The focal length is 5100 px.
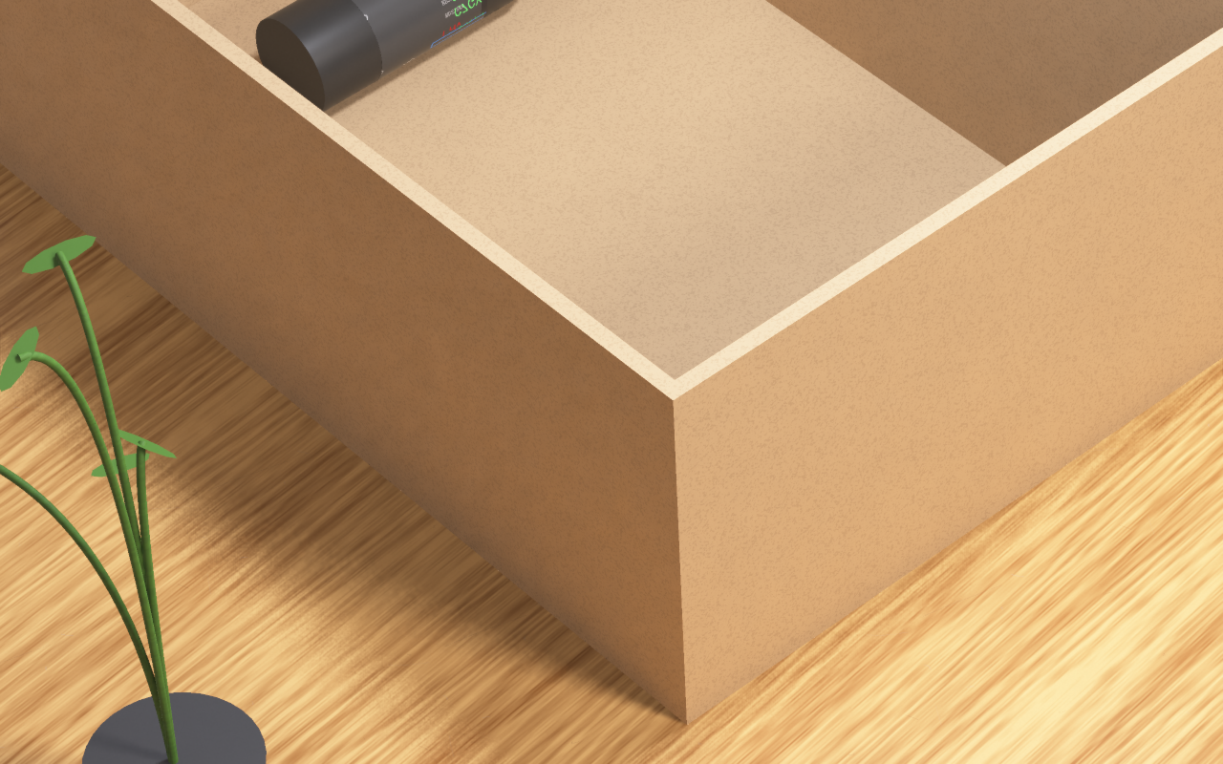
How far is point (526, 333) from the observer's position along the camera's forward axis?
2388mm

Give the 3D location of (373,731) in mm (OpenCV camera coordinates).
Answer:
(-115, 169, 2467)

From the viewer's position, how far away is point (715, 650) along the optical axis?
2.444 m

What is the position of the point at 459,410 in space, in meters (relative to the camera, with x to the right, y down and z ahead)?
(-0.074, 0.014, 2.485)

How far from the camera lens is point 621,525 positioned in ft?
7.909

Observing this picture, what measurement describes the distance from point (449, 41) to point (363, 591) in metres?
0.417

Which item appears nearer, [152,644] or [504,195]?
[152,644]

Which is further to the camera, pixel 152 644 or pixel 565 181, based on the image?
pixel 565 181

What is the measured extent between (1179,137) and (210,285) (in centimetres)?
51.2

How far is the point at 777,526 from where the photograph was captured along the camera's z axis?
2.424 metres

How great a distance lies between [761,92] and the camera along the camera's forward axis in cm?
278.7

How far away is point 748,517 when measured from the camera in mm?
2402

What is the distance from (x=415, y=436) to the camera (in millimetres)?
2538

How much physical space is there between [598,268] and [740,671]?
30.6 centimetres

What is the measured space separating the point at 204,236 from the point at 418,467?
173 millimetres

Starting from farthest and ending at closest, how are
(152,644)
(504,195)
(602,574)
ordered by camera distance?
(504,195) → (602,574) → (152,644)

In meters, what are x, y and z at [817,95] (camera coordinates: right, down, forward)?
(0.112, -0.157, 2.783)

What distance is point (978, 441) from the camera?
250.8 cm

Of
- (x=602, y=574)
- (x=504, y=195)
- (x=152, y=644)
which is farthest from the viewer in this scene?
(x=504, y=195)

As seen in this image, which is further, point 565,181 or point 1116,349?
point 565,181

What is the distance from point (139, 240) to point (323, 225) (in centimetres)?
21.1

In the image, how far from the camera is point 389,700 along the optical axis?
248.1 centimetres

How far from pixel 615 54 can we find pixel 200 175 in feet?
1.058
